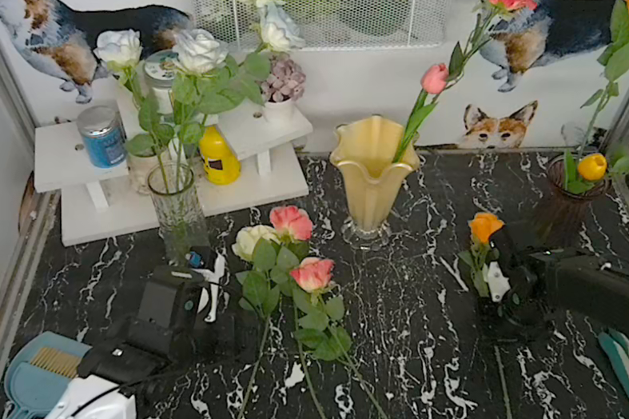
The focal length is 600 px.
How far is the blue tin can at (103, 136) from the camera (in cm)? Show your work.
Edge pixels: (94, 104), (112, 168)
True size ≈ 11.0 cm
Size in pixels = sqrt((112 - 94)^2 + (168 - 104)^2) = 66 px
Depth = focal length * true size / size in pixels = 600 * 11.0 / 66 = 100.0 cm
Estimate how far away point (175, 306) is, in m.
0.642
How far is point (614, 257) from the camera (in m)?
1.085
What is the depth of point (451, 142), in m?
1.273
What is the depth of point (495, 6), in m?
0.832
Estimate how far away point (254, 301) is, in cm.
101.0
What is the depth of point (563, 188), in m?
0.905
